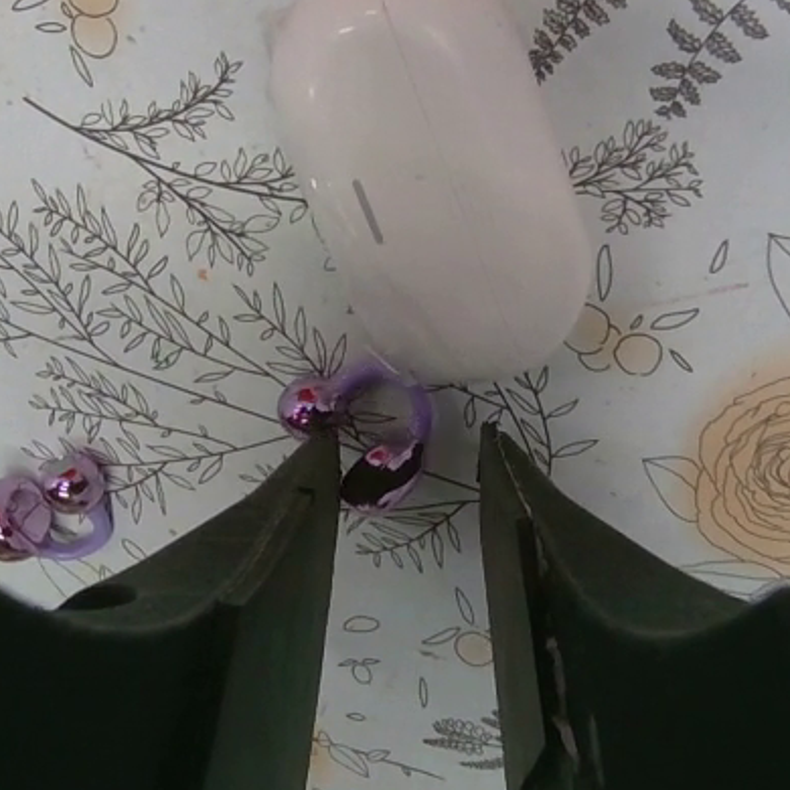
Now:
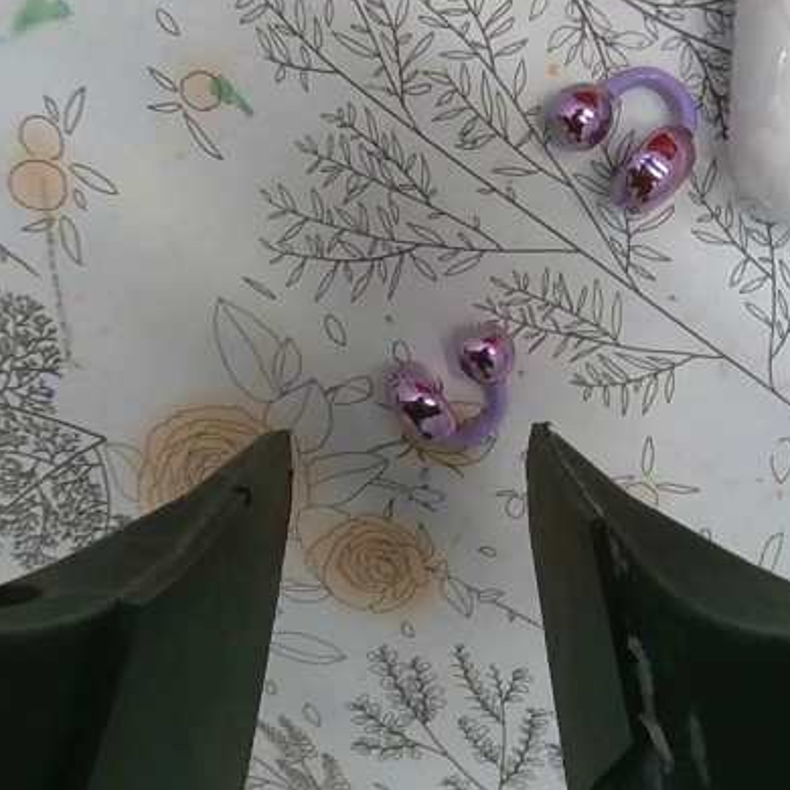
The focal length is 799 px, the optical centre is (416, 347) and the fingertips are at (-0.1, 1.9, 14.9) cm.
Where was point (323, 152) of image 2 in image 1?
[53, 405]
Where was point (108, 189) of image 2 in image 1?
out of view
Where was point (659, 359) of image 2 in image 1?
[430, 513]
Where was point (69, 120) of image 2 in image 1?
out of view
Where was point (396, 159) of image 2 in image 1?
[111, 393]
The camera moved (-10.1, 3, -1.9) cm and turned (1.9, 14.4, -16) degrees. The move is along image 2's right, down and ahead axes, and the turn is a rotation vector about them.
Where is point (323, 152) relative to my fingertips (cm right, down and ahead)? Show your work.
In image 1: (53, 405)
Lens distortion: small
With the camera's turn undone = (53, 405) rotated by (-1.9, -14.4, 16) degrees = (-232, 292)
Shift in x = -232 - 323 = -555 px
Pixels from centre = -232 - 416 = -648 px
Depth = (focal length * move right - pixels from centre * move ahead) / shift = (799 * (-10.1) - (-648) * (-1.9)) / (-555) = (-8069.9 - 1231.2) / (-555) = -9301.1 / (-555) = 16.8 cm
Right of the camera = (x - centre x) * depth / focal length = (323 - 416) * 16.8 / 799 = -2.0 cm
Down from the camera = (y - centre y) * depth / focal length = (152 - 347) * 16.8 / 799 = -4.1 cm
From the fingertips = (right, down, depth) - fingertips = (-2.0, -4.1, 16.8) - (-0.1, 1.9, 14.9) = (-1.9, -6.0, 1.9) cm
Would the fingertips close on that exact spot? no
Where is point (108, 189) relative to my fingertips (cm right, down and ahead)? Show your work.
In image 1: out of view, so can't triangulate
Depth ~ 17.1 cm
Right of the camera = (x - centre x) * depth / focal length = (108 - 416) * 17.1 / 799 = -6.6 cm
Down from the camera = (y - centre y) * depth / focal length = (189 - 347) * 17.1 / 799 = -3.4 cm
From the fingertips = (right, down, depth) - fingertips = (-6.6, -3.4, 17.1) - (-0.1, 1.9, 14.9) = (-6.5, -5.3, 2.2) cm
Would the fingertips close on that exact spot? no
